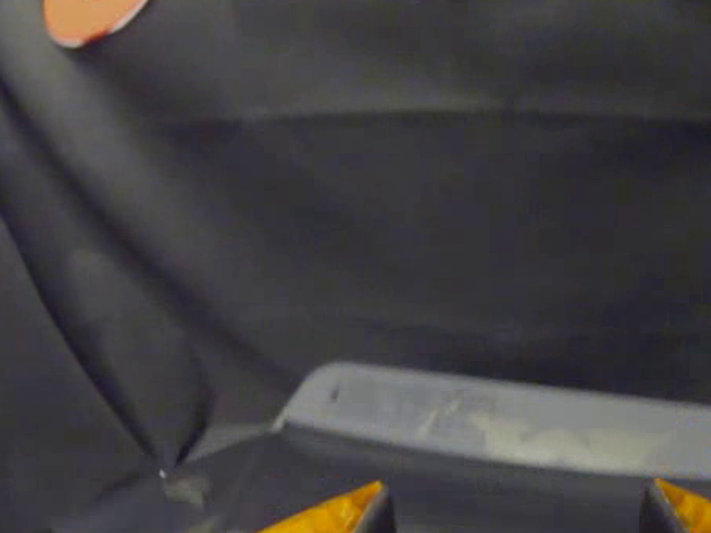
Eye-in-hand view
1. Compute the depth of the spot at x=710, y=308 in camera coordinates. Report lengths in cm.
53.8 centimetres
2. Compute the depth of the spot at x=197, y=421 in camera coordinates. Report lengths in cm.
102.0 centimetres
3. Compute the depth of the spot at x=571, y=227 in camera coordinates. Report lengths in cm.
54.4 centimetres
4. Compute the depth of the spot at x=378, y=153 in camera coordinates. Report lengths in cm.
57.1 centimetres
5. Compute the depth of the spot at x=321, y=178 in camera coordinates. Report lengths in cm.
61.8 centimetres
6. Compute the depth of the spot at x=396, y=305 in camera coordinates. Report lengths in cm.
70.8 centimetres
